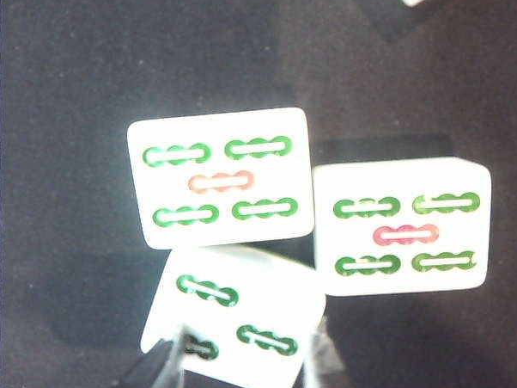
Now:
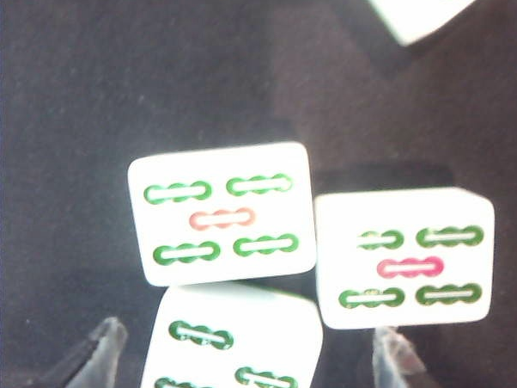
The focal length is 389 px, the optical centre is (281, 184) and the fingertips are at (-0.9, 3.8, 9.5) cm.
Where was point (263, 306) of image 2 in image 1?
[262, 268]
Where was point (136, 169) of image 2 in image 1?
[134, 128]
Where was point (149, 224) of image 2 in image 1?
[149, 186]
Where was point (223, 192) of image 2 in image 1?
[222, 155]
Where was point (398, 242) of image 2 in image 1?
[394, 209]
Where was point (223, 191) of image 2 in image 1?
[222, 154]
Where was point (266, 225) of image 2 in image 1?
[265, 189]
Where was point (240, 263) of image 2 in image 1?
[239, 227]
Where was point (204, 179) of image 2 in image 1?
[203, 142]
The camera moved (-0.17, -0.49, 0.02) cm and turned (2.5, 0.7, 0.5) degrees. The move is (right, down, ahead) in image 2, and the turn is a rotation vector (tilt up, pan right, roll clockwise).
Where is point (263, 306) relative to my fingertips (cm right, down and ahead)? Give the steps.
Same point in image 1: (262, 268)
Lens distortion: small
Corrected for the turn = (262, 268) rotated by (-2.5, -0.7, -0.5) degrees = (258, 286)
Disparity in y = 286 - 306 = -20 px
Pixels from centre = 286 - 184 = 102 px
Depth = (focal length · move down - pixels from centre · move ahead) / disparity = (389 · (-0.49) - 102 · 0.02) / (-20) = (-190.61 - 2.04) / (-20) = -192.65 / (-20) = 9.6 cm
Right of the camera = (x - centre x) · depth / focal length = (263 - 281) · 9.6 / 389 = -0.4 cm
Down from the camera = (y - centre y) · depth / focal length = (306 - 184) · 9.6 / 389 = 3.0 cm
Offset = (right, down, depth) - fingertips = (-0.4, 3.0, 9.6) - (-0.9, 3.8, 9.5) = (0.5, -0.8, 0.1) cm
Between the fingers? maybe
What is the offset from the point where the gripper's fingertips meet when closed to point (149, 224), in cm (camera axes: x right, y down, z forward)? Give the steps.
Same point in image 1: (149, 186)
Lens distortion: small
Corrected for the turn = (149, 186) rotated by (-2.5, -0.7, -0.5) degrees = (144, 204)
Disparity in y = 204 - 224 = -20 px
Pixels from centre = 204 - 184 = 20 px
Depth = (focal length · move down - pixels from centre · move ahead) / disparity = (389 · (-0.49) - 20 · 0.02) / (-20) = (-190.61 - 0.4) / (-20) = -191.01 / (-20) = 9.6 cm
Right of the camera = (x - centre x) · depth / focal length = (149 - 281) · 9.6 / 389 = -3.3 cm
Down from the camera = (y - centre y) · depth / focal length = (224 - 184) · 9.6 / 389 = 1.0 cm
Offset = (right, down, depth) - fingertips = (-3.3, 1.0, 9.6) - (-0.9, 3.8, 9.5) = (-2.4, -2.8, 0.1) cm
Between the fingers? no
